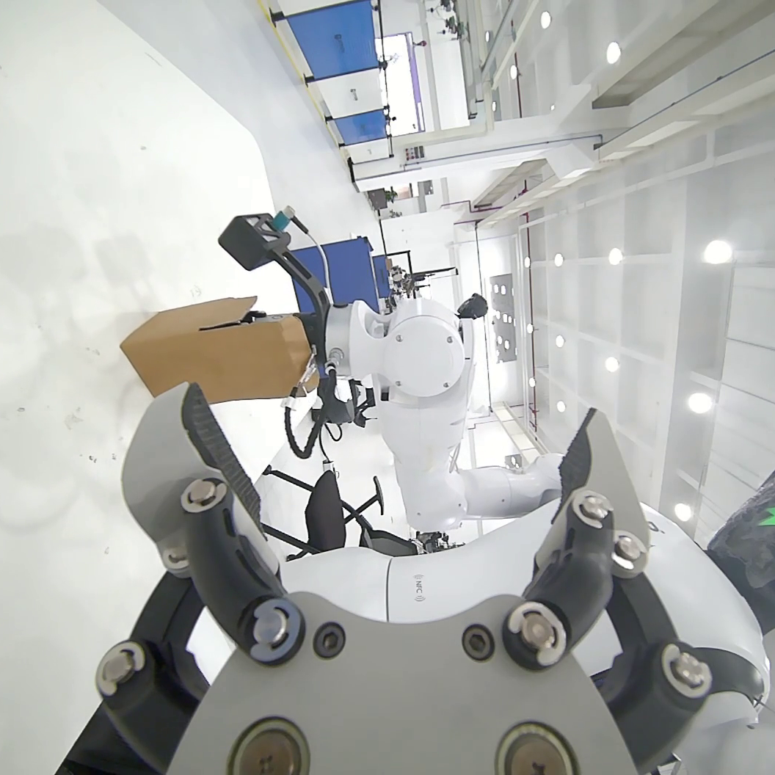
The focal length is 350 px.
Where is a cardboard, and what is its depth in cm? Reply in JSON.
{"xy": [239, 359], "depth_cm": 33.1}
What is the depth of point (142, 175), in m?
0.37
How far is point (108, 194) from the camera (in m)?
0.32
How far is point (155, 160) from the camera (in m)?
0.40
